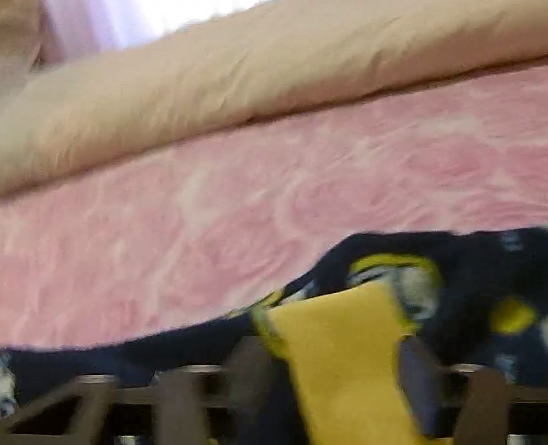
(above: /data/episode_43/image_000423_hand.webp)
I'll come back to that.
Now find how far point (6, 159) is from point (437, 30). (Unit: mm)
Close to 731 mm.
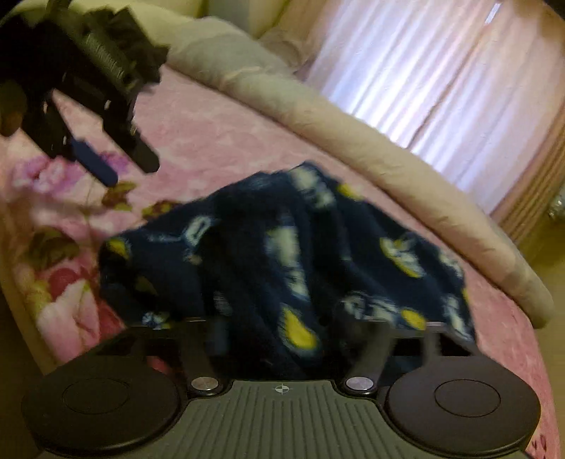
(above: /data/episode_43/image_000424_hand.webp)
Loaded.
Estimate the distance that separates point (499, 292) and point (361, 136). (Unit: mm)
About 709 mm.
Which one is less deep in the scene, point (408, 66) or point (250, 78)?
That's point (250, 78).
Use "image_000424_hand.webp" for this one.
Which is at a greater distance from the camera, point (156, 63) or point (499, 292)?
It's point (499, 292).
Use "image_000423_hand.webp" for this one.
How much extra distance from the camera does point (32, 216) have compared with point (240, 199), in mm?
154 mm more distance.
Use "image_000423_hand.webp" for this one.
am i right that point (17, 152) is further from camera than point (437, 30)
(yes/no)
yes
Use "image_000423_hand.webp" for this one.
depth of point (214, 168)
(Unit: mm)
Looks like 599 mm.
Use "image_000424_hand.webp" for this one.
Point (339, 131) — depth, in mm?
Maybe 721 mm.
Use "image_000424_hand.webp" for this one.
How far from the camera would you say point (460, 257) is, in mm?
I'd estimate 664 mm.
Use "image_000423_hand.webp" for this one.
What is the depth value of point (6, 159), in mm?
It's about 741 mm away.
